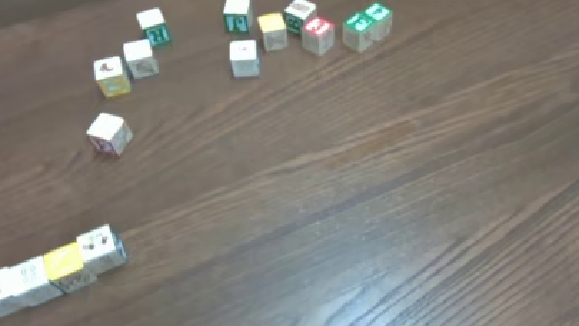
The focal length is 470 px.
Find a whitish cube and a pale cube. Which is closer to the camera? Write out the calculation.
Whitish cube: pixel (105, 256), depth ≈ 41.9 cm
Pale cube: pixel (107, 132), depth ≈ 48.2 cm
Depths: 41.9 < 48.2
Answer: whitish cube
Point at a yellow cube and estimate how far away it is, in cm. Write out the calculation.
Position in the image: (70, 278)
Endpoints: (57, 249), (77, 289)
Span in the image = sqrt((77 - 57)^2 + (289 - 249)^2) = 45 px
Physical span ≈ 4.0 cm
Distance = focal length * physical span / span in the image = 470 * 4.0 / 45 = 41.8 cm
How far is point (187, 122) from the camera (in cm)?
52.9
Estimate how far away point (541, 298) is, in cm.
43.4
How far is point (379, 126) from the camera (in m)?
0.530
